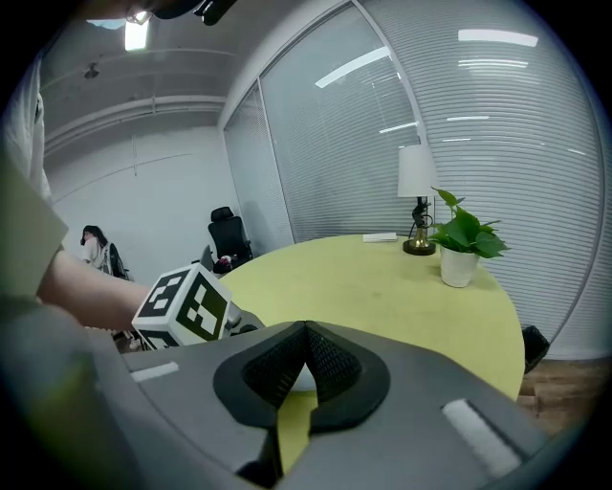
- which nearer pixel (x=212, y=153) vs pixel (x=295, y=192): pixel (x=295, y=192)
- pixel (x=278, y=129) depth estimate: 101.7 cm
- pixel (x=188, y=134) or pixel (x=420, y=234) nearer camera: pixel (x=420, y=234)
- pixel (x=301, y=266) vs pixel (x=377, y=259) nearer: pixel (x=377, y=259)
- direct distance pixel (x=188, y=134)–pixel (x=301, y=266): 265.4 cm
